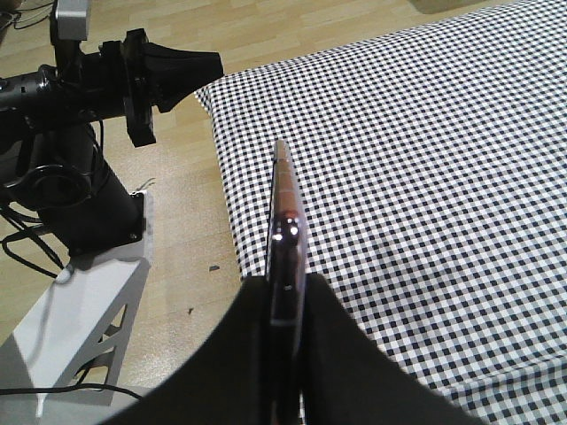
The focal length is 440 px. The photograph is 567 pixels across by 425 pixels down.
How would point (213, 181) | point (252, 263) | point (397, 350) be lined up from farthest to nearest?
point (213, 181) → point (252, 263) → point (397, 350)

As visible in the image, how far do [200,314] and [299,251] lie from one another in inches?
50.53

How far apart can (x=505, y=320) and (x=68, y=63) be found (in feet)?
1.987

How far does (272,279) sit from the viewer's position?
0.347 feet

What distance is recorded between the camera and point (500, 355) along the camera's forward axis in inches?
22.94

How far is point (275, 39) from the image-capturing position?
2.285 metres

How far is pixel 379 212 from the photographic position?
842 millimetres

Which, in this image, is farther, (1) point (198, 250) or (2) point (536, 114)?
(1) point (198, 250)

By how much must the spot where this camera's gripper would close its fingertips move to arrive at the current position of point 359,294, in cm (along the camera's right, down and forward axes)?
(13.0, 13.4, 62.3)

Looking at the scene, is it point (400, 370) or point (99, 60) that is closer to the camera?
point (400, 370)

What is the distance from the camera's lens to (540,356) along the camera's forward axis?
577 mm

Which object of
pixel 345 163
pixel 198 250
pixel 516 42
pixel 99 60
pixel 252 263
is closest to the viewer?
pixel 99 60

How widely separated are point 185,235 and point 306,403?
1498 millimetres

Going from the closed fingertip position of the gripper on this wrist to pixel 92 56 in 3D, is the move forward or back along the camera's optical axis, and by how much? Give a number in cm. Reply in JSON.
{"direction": "forward", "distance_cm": 28.3}

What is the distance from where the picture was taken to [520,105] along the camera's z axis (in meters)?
0.967

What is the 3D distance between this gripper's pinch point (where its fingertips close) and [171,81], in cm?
35.2

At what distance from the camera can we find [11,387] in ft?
1.531

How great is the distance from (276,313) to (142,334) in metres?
1.343

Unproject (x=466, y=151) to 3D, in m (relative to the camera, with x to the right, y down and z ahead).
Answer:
(0.378, -0.095, 0.905)

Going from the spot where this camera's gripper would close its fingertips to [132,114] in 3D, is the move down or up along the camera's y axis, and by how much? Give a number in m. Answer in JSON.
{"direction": "up", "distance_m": 0.103}

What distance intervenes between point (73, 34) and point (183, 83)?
0.342 feet

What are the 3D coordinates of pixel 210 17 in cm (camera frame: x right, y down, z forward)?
(-41.6, -104.5, 253.9)

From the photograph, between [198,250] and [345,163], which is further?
[198,250]

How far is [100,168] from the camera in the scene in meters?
0.489

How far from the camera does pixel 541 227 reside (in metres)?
0.773

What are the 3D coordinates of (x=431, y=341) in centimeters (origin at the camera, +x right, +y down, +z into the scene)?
(22.8, 22.1, 67.9)

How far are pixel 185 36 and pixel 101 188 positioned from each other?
2162 mm
